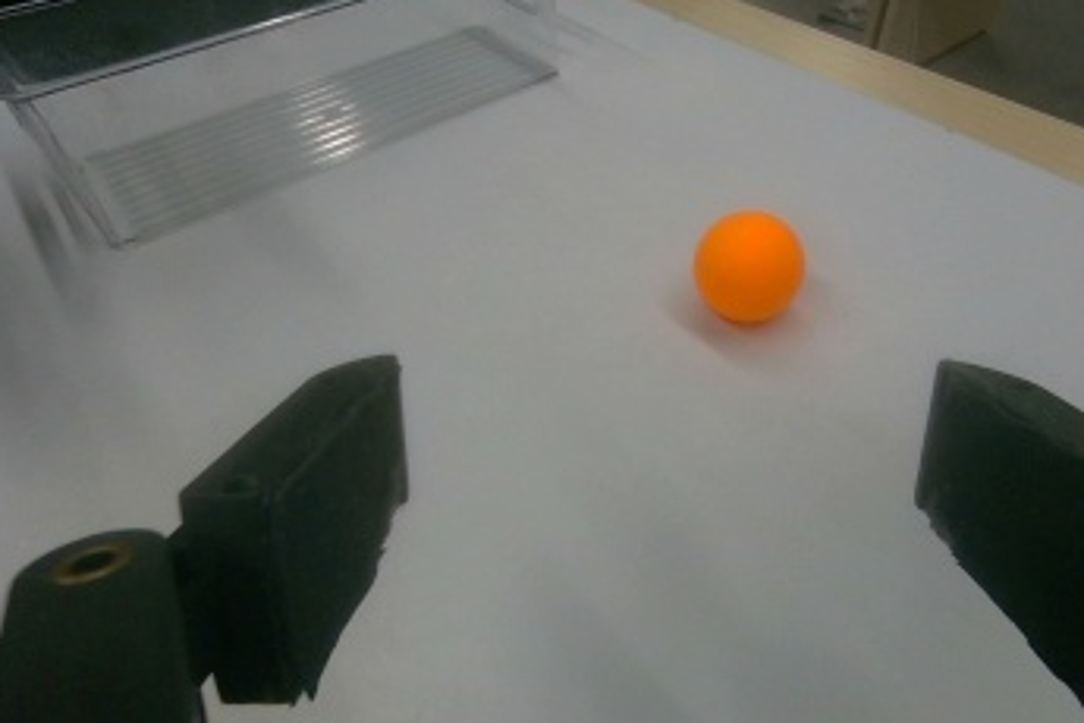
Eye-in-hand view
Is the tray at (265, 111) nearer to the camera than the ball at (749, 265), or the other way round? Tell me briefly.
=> The ball is nearer the lens.
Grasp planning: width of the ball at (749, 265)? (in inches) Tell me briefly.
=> I'd put it at 1.6 inches.
